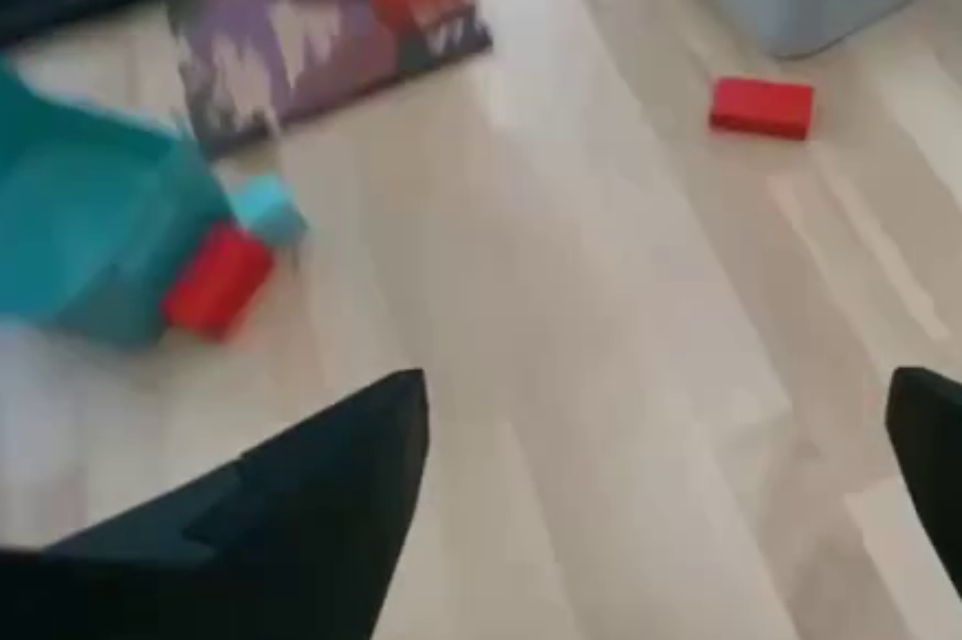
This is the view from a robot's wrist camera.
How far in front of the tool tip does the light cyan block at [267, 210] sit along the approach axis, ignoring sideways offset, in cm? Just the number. 31.6
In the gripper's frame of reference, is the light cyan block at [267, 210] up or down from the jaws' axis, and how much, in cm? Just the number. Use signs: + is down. 5.2
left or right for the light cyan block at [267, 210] left
